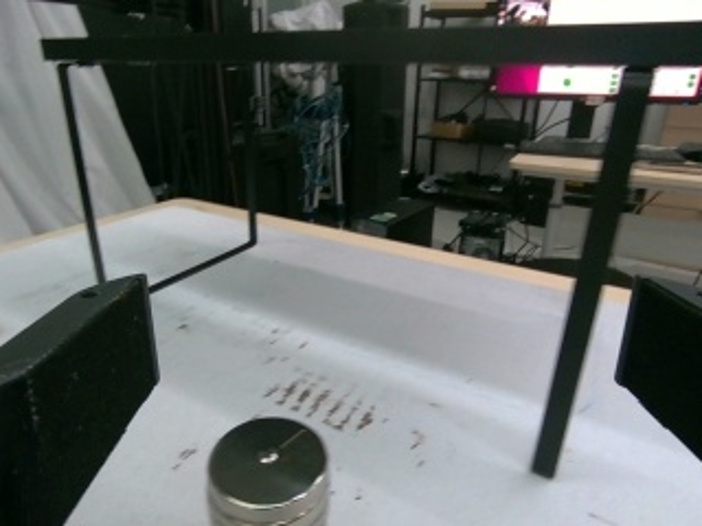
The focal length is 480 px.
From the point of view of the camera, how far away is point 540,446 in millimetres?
246

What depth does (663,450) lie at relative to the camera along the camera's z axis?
0.896ft

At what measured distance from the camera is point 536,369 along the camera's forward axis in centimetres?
34.6

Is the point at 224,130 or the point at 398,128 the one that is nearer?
the point at 224,130

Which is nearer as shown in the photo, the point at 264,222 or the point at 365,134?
the point at 264,222

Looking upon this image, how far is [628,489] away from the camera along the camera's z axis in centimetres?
24.7

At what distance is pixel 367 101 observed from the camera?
96.25 inches

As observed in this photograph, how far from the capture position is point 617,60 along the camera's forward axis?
177mm

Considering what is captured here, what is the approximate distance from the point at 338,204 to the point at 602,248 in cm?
246.8

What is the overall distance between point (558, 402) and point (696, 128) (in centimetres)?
232.4

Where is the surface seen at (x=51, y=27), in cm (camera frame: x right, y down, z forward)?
(-105.8, -83.4, 164.8)

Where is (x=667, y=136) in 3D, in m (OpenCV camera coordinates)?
(1.378, -0.549, 2.082)

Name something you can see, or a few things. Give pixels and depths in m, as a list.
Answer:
- cylinder (268, 467): 0.154 m

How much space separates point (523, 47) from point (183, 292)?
14.22 inches

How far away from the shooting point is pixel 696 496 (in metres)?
0.244

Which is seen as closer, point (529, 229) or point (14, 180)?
point (14, 180)

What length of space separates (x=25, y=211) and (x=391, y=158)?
1.717m

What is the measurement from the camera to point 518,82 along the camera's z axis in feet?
5.165
